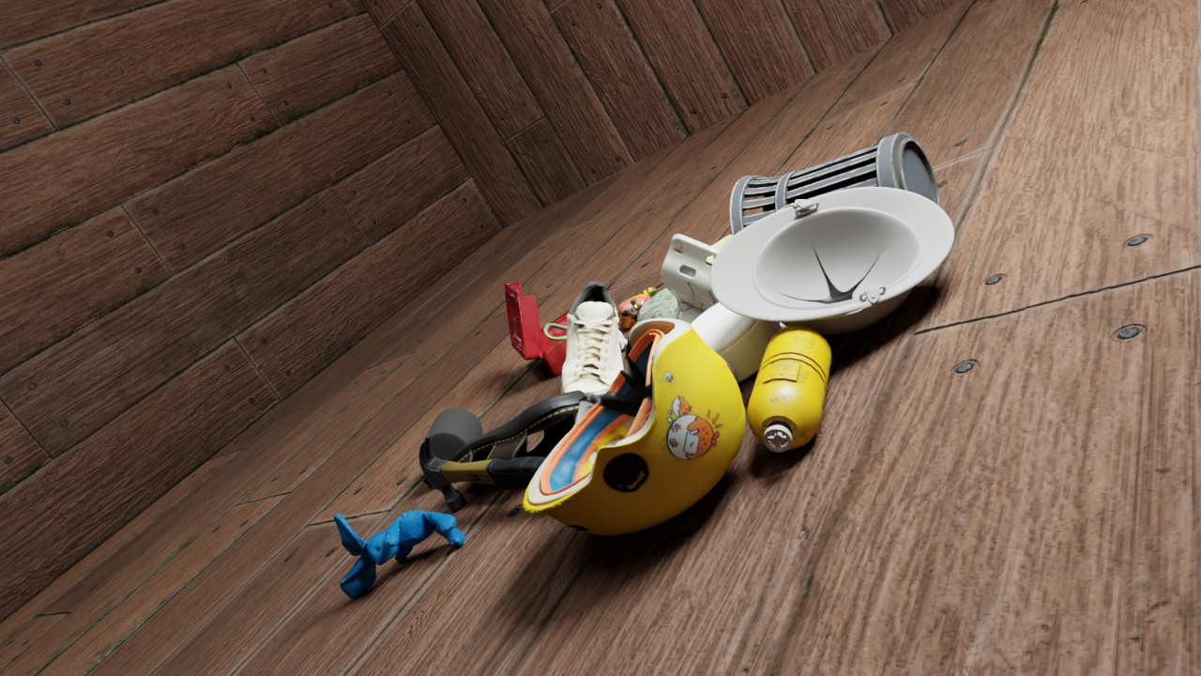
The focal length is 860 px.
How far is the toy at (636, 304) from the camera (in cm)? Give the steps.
Opposite edges: (651, 287), (621, 330)
Physical size across the line of sight ≈ 9.0 cm
Apparent size = √((651 - 621)² + (330 - 287)²) = 52 px
Depth = focal length · physical size / apparent size = 860 · 9.0 / 52 = 148.8 cm
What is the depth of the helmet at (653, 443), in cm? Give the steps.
Opposite edges: (694, 329), (562, 523)
Physical size across the line of sight ≈ 23.0 cm
Apparent size = √((694 - 562)² + (523 - 329)²) = 235 px
Depth = focal length · physical size / apparent size = 860 · 23.0 / 235 = 84.2 cm
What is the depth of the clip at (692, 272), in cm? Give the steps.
Opposite edges: (691, 237), (691, 321)
Physical size across the line of sight ≈ 11.7 cm
Apparent size = 321 - 237 = 84 px
Depth = focal length · physical size / apparent size = 860 · 11.7 / 84 = 119.8 cm
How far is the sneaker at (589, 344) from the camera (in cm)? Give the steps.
Opposite edges: (601, 282), (590, 394)
Physical size across the line of sight ≈ 15.8 cm
Apparent size = √((601 - 590)² + (394 - 282)²) = 113 px
Depth = focal length · physical size / apparent size = 860 · 15.8 / 113 = 120.2 cm
